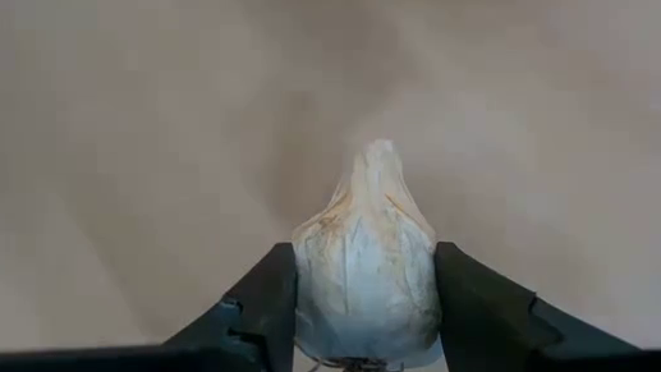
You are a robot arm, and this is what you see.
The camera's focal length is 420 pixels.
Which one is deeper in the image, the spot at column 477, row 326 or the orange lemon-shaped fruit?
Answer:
I don't see the orange lemon-shaped fruit anywhere in the frame.
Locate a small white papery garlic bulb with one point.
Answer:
column 363, row 265
